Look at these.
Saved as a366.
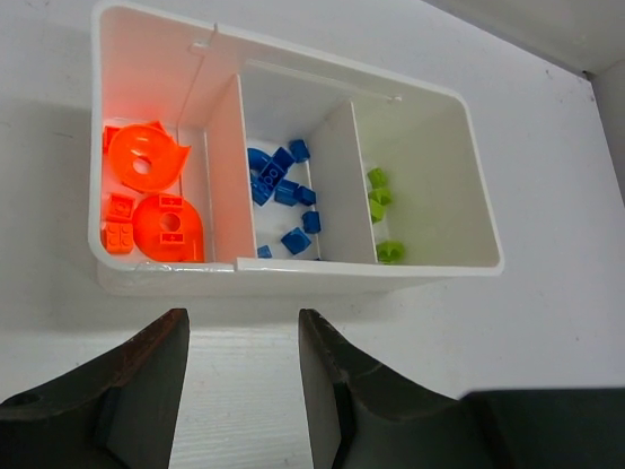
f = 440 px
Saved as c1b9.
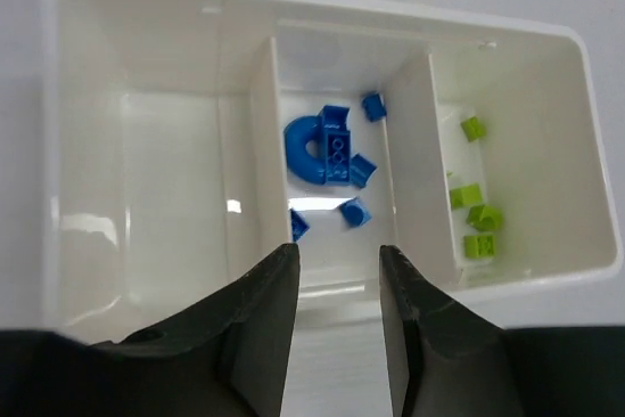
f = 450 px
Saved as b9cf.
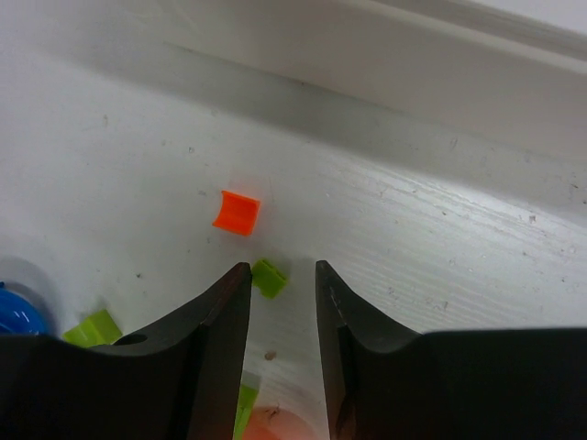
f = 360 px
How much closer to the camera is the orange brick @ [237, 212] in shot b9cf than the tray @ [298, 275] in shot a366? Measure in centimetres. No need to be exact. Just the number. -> 8
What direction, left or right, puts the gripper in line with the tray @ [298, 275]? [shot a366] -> right
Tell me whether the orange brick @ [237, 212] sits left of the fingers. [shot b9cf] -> yes
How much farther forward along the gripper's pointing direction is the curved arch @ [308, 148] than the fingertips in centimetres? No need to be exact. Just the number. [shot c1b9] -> 12
